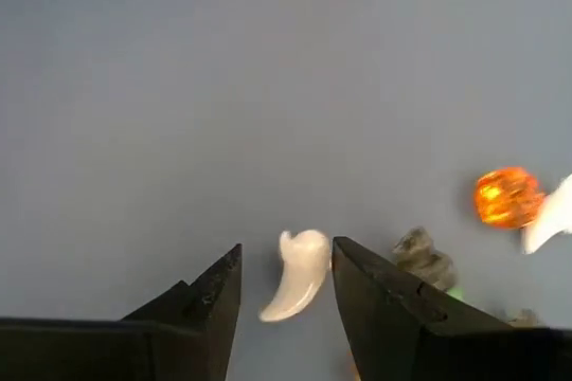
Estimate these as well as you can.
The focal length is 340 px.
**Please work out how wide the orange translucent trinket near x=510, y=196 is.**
The width of the orange translucent trinket near x=510, y=196 is 2.6 cm.

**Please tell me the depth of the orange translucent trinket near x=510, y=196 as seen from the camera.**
The range from the camera to the orange translucent trinket near x=510, y=196 is 13.0 cm.

